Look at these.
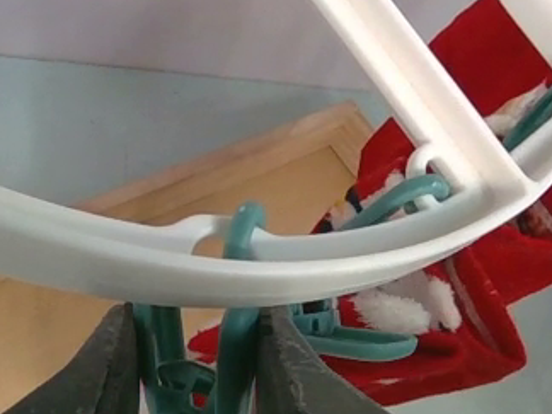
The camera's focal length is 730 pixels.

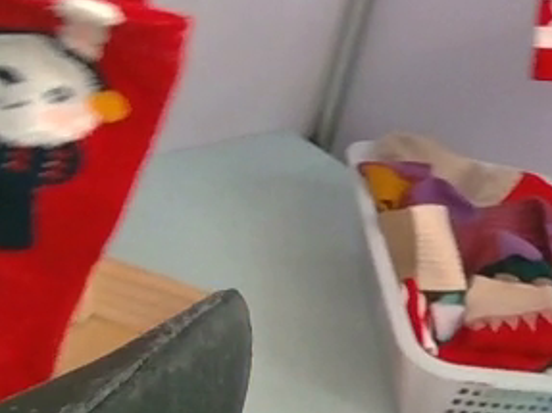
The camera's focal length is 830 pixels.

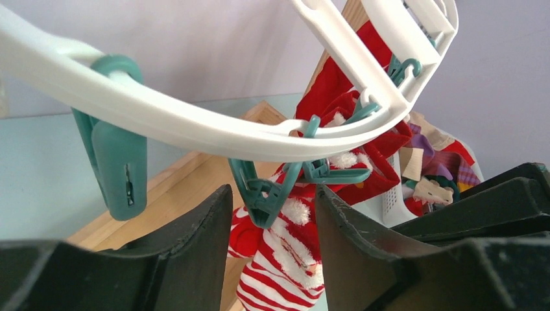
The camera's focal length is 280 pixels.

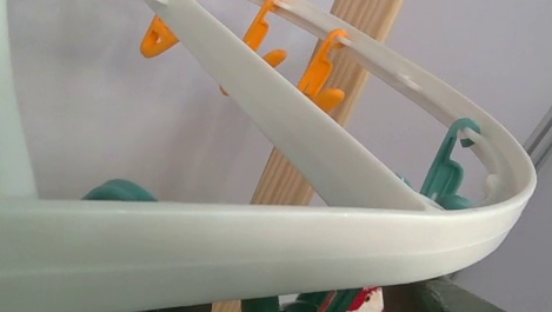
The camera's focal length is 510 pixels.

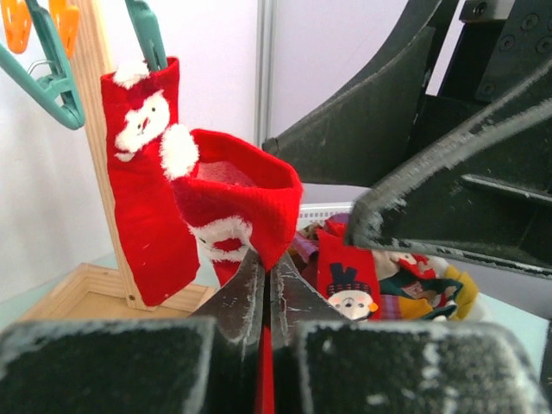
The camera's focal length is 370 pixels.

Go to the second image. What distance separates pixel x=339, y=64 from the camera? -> 105 cm
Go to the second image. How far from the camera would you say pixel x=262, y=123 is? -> 104 cm
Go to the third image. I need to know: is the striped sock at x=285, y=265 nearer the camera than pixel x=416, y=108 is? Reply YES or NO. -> YES
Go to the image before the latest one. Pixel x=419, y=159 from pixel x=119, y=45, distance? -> 43 cm
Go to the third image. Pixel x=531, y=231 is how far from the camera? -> 14 cm
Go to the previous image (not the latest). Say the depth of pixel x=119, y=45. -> 49 cm
